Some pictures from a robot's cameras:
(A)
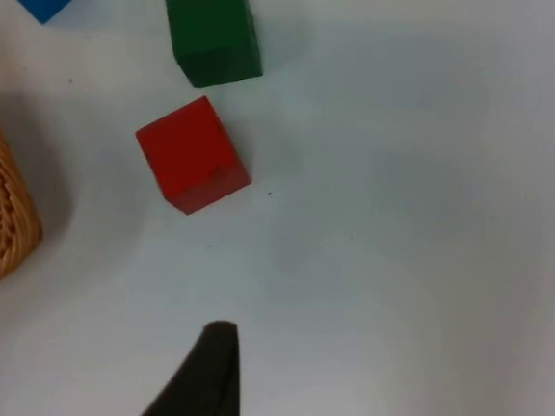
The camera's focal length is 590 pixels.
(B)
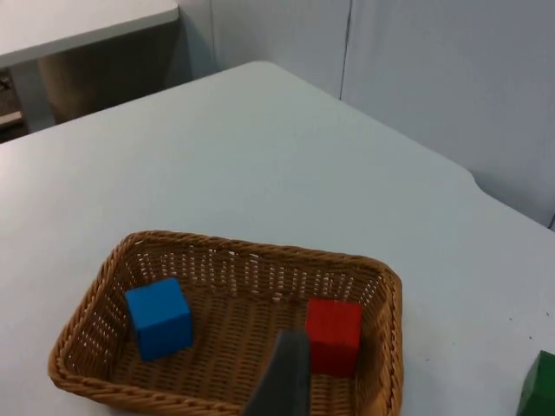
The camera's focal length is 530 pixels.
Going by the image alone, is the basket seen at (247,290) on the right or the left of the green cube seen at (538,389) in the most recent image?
left

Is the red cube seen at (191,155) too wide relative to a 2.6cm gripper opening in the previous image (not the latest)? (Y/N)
Y

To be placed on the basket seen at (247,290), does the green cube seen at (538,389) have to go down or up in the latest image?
up

